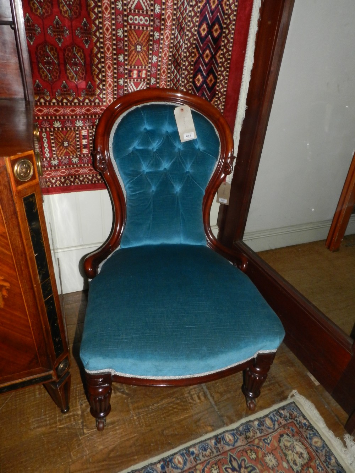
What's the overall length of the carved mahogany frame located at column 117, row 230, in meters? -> Approximately 0.93 metres
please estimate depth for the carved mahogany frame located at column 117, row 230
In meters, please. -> Approximately 1.31 metres
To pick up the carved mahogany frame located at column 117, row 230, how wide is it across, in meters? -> Approximately 0.49 metres
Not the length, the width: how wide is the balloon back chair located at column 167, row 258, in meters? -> Approximately 0.48 metres
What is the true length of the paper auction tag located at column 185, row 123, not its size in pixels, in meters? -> Approximately 0.11 metres
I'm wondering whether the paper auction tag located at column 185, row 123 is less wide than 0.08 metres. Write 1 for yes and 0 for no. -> 1
